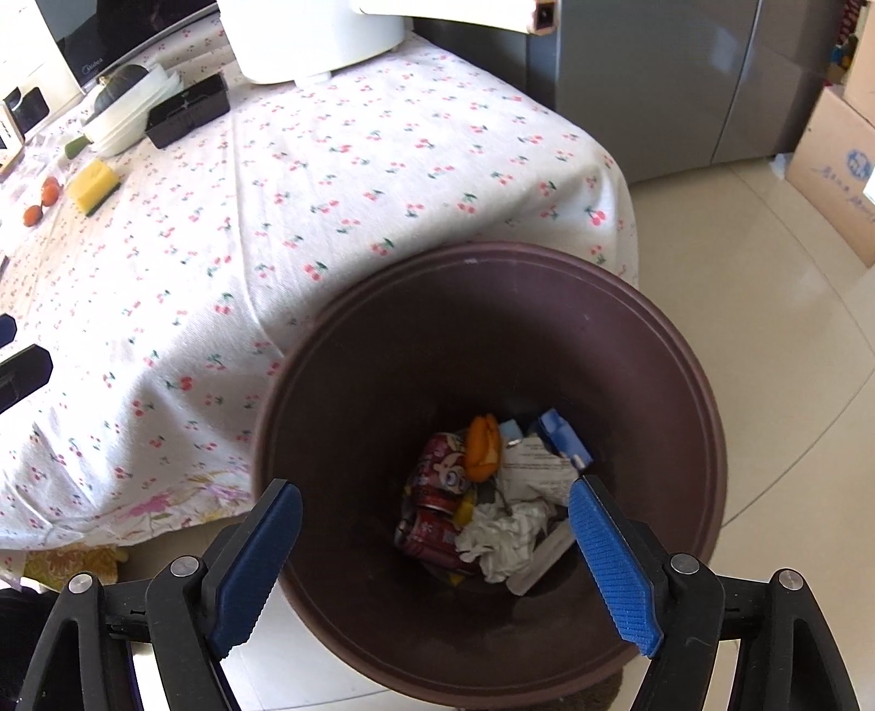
Operator: Measure the width of the red can seen at <438, 484> from the image.
[A] 0.015 m
[B] 0.122 m
[C] 0.030 m
[D] 0.061 m
Robot: D
Operator: Can you measure the brown bin seen at <454, 334> to the red can seen at <438, 484>?
[A] 0.187 m
[B] 0.052 m
[C] 0.098 m
Robot: A
Operator: What's the z-distance of the red can seen at <438, 484> from the camera?
[A] 0.574 m
[B] 0.402 m
[C] 0.818 m
Robot: B
